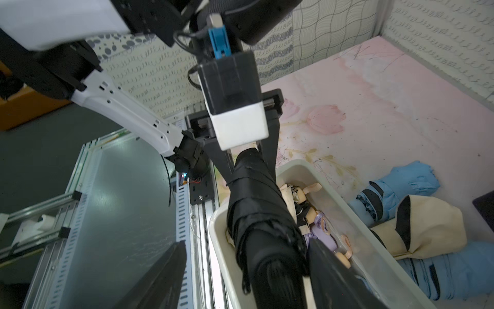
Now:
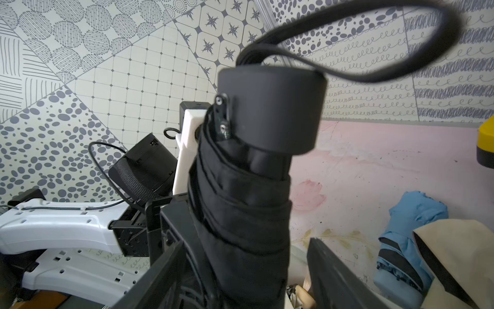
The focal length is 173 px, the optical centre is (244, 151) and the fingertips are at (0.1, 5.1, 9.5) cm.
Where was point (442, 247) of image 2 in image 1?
[419, 213]
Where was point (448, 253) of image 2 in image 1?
[419, 217]
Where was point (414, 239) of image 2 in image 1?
[402, 198]
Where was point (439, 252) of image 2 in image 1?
[414, 214]
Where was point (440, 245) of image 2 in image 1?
[419, 211]
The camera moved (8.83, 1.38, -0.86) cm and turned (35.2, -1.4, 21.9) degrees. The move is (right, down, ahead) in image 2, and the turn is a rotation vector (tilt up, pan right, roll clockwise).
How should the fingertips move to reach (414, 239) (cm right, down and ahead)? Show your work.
Same point in image 1: (402, 198)
Lens distortion: small
Without the rotation = (402, 198) rotated by (-35.2, 1.4, -21.9) degrees = (493, 252)
Shift in x = 493 - 414 = 79 px
Pixels from centre = 493 - 244 = 249 px
Depth = (focal length * move right - pixels from centre * move ahead) / shift = (173 * 8.83 - 249 * (-0.86)) / 79 = (1527.59 - (-214.14)) / 79 = 1741.73 / 79 = 22.0 cm
Right of the camera: about 21.7 cm
Down from the camera: about 10.5 cm
From the fingertips = (right, down, depth) - fingertips = (21.7, 10.5, 22.0) - (0.1, 5.1, 9.5) = (21.6, 5.4, 12.5) cm
Between the fingers? no
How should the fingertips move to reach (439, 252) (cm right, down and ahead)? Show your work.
Same point in image 1: (414, 214)
Lens distortion: small, but non-square pixels can throw off triangulation
Estimated depth: about 20.2 cm
Right of the camera: about 22.8 cm
Down from the camera: about 11.1 cm
From the fingertips = (right, down, depth) - fingertips = (22.8, 11.1, 20.2) - (0.1, 5.1, 9.5) = (22.7, 6.0, 10.7) cm
Between the fingers? no
